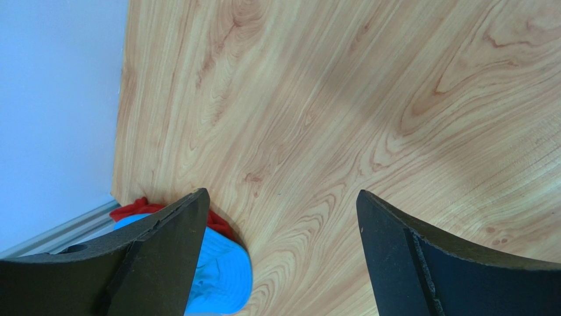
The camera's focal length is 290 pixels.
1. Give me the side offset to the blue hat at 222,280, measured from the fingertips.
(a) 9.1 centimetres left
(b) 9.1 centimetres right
a
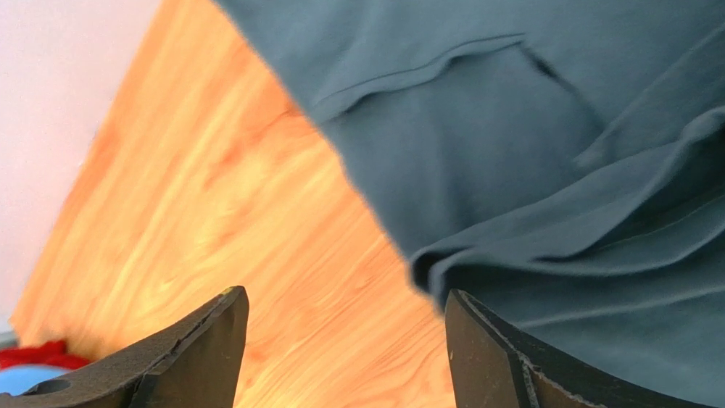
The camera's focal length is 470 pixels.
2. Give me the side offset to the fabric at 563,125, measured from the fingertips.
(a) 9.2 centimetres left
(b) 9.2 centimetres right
b
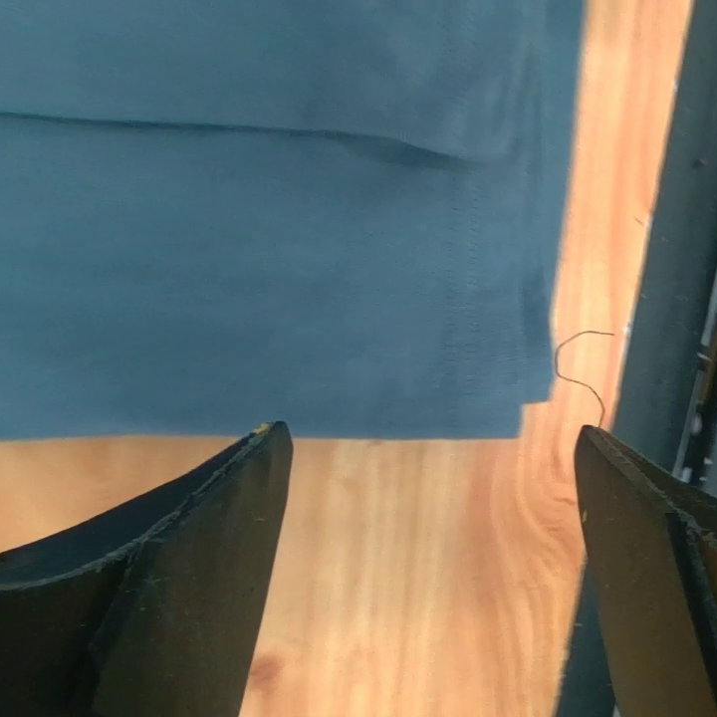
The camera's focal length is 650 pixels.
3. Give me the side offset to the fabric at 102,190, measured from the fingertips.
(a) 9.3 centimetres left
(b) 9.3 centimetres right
a
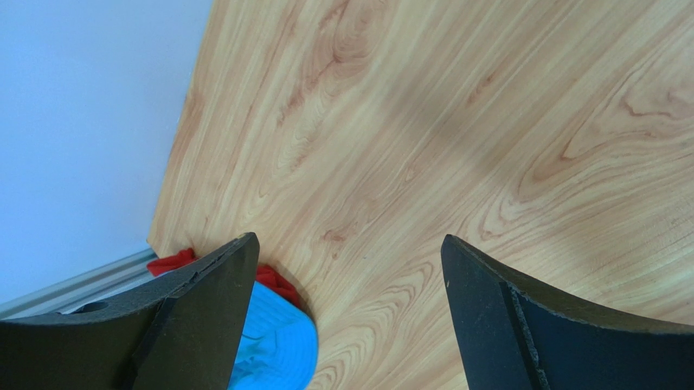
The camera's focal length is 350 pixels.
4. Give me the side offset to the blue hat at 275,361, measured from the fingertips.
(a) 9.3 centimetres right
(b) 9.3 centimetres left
b
